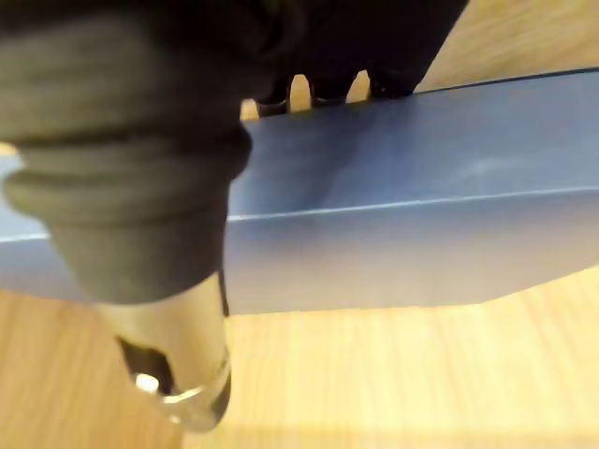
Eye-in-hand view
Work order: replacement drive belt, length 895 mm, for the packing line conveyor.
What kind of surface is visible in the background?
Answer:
A light wood-grain surface
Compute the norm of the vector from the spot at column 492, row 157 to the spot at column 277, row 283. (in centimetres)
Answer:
They're about 11.7 cm apart.
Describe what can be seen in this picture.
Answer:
A dark, ridged part with a shiny metallic tip fills the left side of this blurry close-up. Behind it, a long blue-grey object stretches across the view, with dark finger-like prongs at its upper edge. A light wood-grain surface shows around them.
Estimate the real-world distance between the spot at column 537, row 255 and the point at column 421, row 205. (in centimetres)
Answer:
Close to 6.8 cm.
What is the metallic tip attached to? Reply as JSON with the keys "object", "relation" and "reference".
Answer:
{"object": "metallic tip", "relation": "attached to the end of", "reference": "dark ridged part"}
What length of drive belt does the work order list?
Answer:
The work order lists a drive belt length of 895 mm.
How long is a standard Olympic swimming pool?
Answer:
A standard Olympic swimming pool is 50 metres long.
